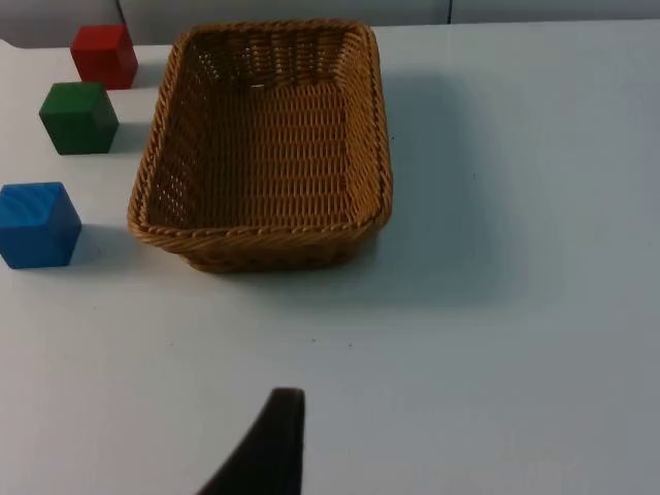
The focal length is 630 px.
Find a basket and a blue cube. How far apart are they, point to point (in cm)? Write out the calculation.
Basket: pixel (259, 230), depth ≈ 45.3 cm
Blue cube: pixel (38, 223), depth ≈ 48.9 cm
Difference across the image ≈ 17.3 cm
Depth difference = 48.9 - 45.3 = 3.6 cm
Total distance = √(difference across the image² + depth difference²) = √(17.3² + 3.6²) = 17.7 cm
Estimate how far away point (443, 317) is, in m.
0.47
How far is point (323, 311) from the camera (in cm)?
48.2
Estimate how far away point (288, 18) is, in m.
0.80
